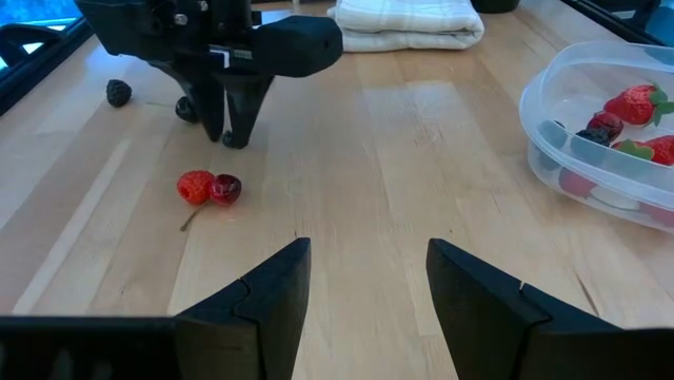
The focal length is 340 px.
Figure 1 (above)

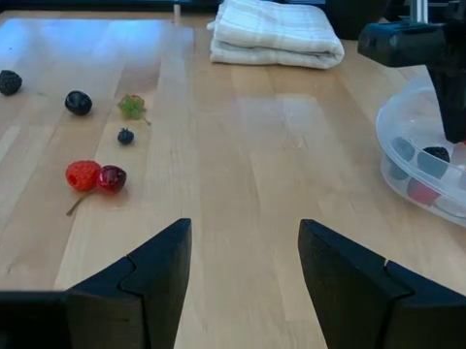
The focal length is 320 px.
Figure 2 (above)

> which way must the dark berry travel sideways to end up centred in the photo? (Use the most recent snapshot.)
Right.
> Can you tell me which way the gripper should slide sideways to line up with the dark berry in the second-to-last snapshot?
Left.
